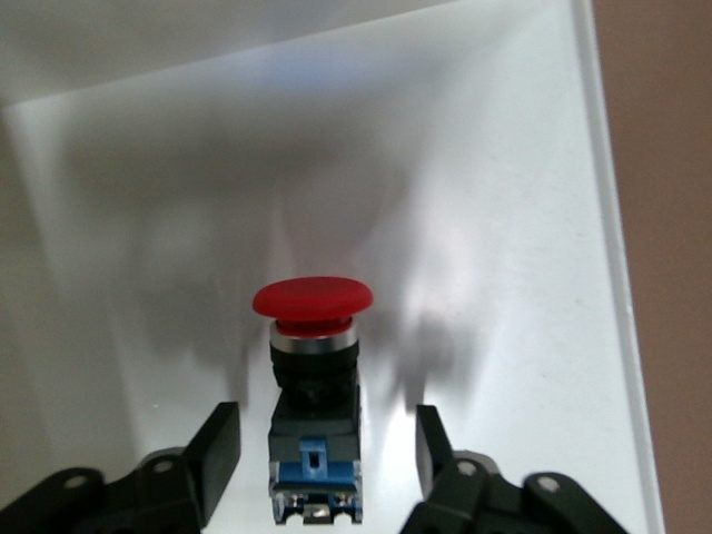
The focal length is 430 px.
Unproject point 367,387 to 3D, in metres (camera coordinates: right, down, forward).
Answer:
(0.004, 0.048, 0.175)

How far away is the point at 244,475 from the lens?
0.593ft

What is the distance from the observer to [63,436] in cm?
18.1

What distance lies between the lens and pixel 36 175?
17.1cm

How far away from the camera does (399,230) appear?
0.552 ft

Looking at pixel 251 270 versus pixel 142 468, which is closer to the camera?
pixel 142 468

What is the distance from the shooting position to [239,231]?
17.1cm

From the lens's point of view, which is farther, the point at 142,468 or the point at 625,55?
the point at 625,55

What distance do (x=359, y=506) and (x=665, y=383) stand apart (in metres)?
0.134

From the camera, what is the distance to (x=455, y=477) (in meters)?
0.108

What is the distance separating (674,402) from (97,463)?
0.801ft

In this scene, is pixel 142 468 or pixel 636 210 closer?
pixel 142 468

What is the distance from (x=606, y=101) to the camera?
0.536 ft

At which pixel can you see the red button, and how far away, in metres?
(315, 385), 0.137 metres

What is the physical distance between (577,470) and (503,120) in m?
0.144

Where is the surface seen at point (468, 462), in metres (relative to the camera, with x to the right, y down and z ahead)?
(0.029, 0.051, 0.113)

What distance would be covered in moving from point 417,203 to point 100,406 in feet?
0.513

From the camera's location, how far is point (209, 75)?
16.5cm
